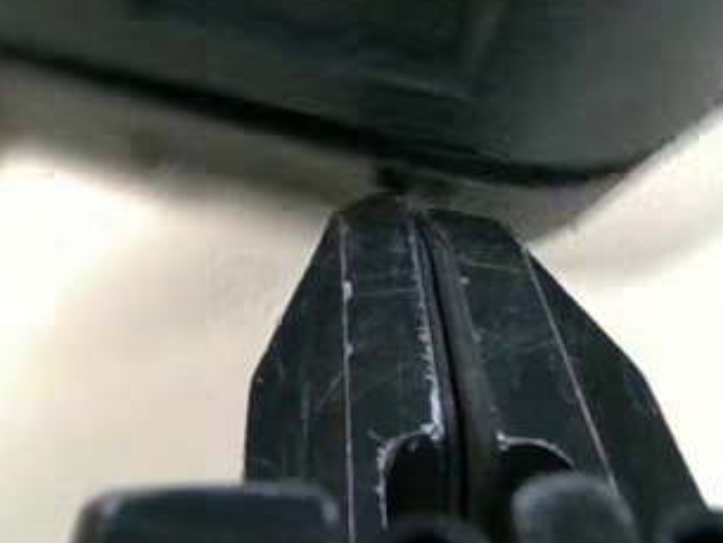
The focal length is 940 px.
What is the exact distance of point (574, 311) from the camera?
0.07 m

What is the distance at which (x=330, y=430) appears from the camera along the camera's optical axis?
0.207 feet

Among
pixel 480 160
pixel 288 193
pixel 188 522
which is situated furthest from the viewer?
pixel 288 193

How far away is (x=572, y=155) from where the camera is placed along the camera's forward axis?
9.3 cm

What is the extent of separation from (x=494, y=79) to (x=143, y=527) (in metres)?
0.05

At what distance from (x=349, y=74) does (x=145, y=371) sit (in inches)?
1.83

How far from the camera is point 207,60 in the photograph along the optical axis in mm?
89

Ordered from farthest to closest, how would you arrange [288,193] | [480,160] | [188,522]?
[288,193]
[480,160]
[188,522]

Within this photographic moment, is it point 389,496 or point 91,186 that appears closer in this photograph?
point 389,496

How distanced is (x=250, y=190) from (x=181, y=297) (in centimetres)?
1.6

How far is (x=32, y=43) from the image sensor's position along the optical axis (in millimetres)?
92

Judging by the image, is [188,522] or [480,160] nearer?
[188,522]

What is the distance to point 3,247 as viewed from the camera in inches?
4.57

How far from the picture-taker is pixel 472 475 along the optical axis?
64mm

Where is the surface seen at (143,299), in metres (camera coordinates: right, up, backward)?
(-0.027, -0.003, -0.116)

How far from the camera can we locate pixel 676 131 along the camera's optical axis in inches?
3.83

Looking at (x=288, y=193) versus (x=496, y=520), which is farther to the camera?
(x=288, y=193)

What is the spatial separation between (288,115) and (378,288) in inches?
1.02

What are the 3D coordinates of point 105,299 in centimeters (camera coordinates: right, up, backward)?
(-3.2, -0.3, -11.6)

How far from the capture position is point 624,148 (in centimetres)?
9.4

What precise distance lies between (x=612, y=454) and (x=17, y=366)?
0.07 m

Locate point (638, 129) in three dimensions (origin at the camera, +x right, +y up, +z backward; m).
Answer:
(0.028, 0.014, -0.094)
